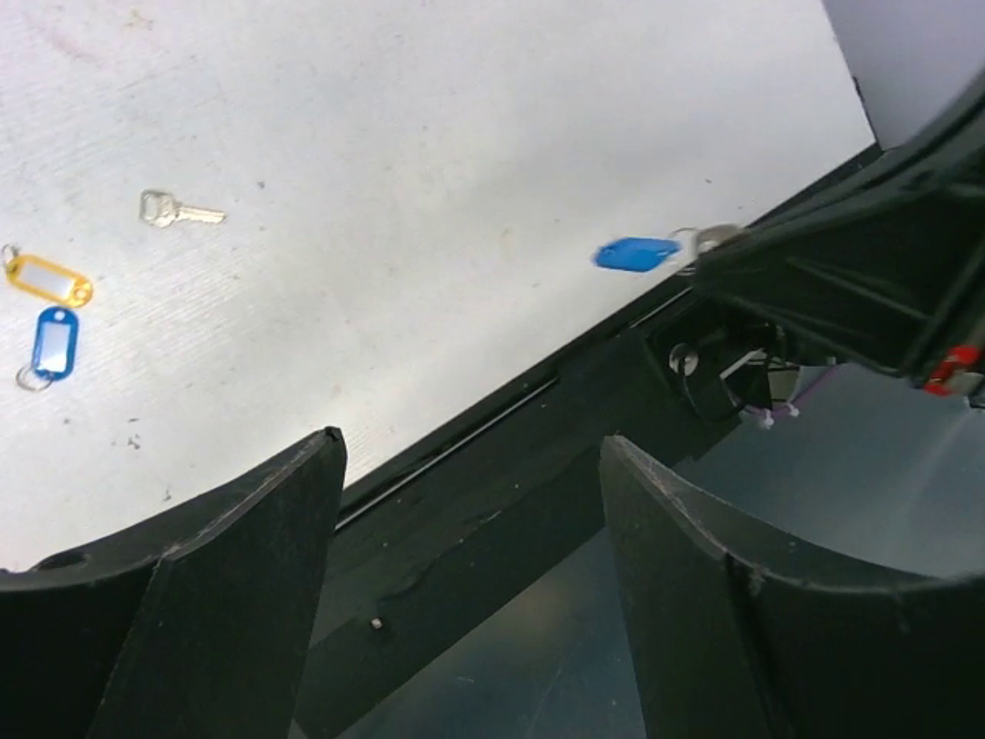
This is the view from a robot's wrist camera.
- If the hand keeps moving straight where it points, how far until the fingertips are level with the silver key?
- Roughly 26.1 centimetres
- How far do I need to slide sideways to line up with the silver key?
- Left by 22.1 centimetres
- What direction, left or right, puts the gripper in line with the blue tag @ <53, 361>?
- Left
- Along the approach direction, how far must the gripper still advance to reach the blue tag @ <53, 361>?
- Roughly 16.8 centimetres
